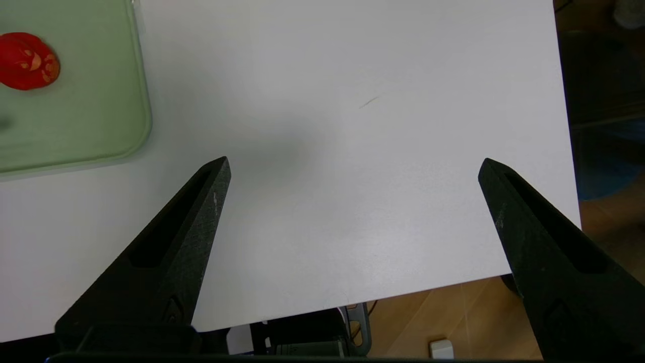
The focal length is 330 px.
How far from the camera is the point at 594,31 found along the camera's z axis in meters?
1.111

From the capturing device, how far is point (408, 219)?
320mm

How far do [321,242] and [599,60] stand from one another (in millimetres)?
1325

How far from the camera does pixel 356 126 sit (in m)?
0.314

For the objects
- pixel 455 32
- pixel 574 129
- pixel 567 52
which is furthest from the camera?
pixel 574 129

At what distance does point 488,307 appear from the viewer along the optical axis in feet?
3.765

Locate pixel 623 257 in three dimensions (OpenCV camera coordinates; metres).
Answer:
(1.119, 0.279, 1.217)

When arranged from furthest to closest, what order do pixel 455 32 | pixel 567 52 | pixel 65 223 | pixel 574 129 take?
pixel 574 129 > pixel 567 52 > pixel 455 32 > pixel 65 223

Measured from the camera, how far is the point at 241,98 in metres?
0.303

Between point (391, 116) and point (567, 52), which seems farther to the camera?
point (567, 52)

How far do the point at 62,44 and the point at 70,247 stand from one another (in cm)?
18.0

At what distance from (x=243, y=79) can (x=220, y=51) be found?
0.109 feet

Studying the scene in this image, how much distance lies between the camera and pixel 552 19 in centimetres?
33.3

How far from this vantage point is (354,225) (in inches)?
12.40

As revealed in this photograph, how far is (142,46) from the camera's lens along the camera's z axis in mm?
294

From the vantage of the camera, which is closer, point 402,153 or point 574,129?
point 402,153

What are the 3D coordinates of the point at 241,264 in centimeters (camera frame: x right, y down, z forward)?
(-7.8, 7.6, 30.5)

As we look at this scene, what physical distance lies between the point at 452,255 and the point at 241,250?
8.12 inches

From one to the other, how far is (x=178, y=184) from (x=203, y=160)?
0.104 feet

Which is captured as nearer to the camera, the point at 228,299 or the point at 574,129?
the point at 228,299

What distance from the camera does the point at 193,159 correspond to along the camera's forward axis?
0.982 feet

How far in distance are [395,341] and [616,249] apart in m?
0.906

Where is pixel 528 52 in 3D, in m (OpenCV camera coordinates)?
(0.208, -0.134, 0.331)
